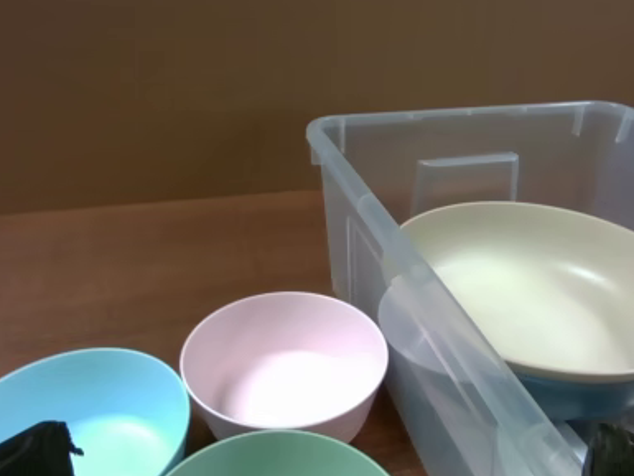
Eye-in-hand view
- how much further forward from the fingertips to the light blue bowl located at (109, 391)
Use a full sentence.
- Counting only the direction the gripper points, the light blue bowl located at (109, 391) is ahead of the jaw tips by 17.7 centimetres.
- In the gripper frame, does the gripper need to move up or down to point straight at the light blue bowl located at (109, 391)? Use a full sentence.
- For pointing at the light blue bowl located at (109, 391), the required vertical shift in the gripper's frame is down.
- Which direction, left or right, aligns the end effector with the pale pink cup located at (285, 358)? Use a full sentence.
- In this image, the pale pink cup located at (285, 358) sits on the gripper's left.
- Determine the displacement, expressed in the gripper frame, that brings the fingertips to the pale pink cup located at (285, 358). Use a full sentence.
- In the end effector's own frame, reaching the pale pink cup located at (285, 358) takes a move of 3.2 centimetres left, 14.5 centimetres down and 22.3 centimetres forward.
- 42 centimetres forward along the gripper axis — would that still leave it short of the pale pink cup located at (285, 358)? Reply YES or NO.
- NO
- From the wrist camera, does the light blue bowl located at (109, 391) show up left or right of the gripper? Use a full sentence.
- To reach the light blue bowl located at (109, 391), the hand has to go left.
